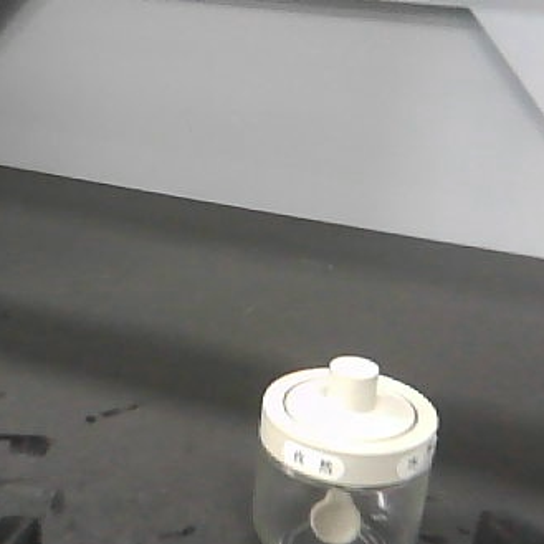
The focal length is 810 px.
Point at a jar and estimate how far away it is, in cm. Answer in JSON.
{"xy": [348, 434], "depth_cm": 35.4}
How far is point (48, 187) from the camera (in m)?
0.992
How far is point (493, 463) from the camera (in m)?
0.493
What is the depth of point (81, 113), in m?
1.005
